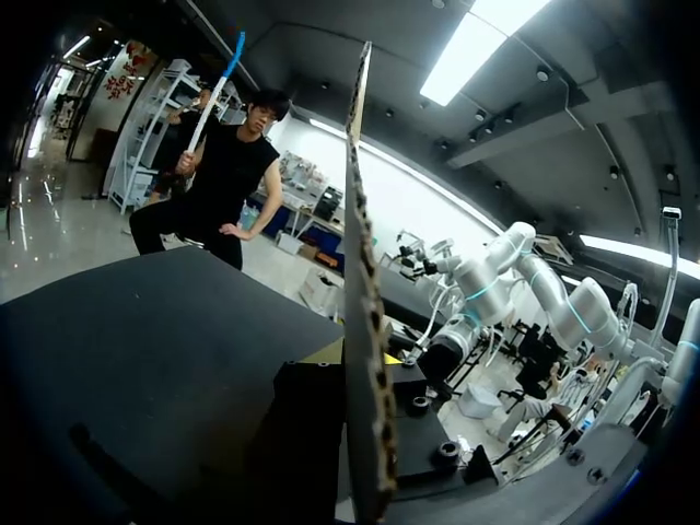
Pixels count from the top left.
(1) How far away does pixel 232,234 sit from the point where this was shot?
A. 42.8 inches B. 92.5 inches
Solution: A
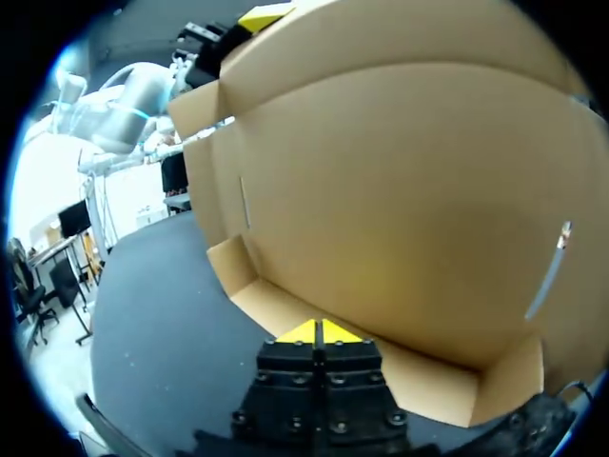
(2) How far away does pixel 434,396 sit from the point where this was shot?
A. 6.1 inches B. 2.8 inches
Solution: B
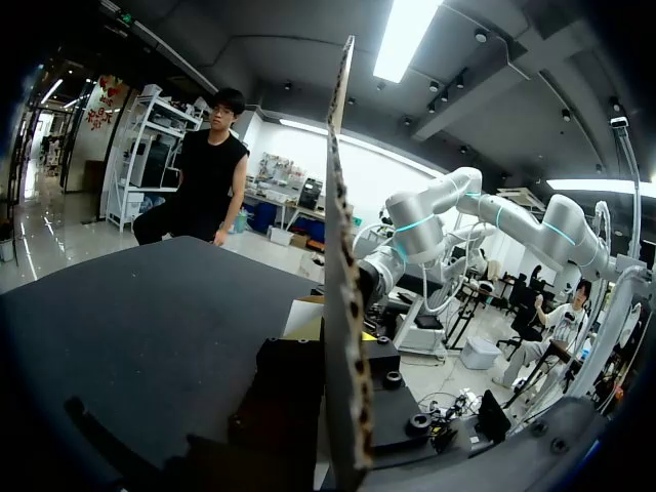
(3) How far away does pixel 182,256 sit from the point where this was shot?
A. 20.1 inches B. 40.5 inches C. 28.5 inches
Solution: A
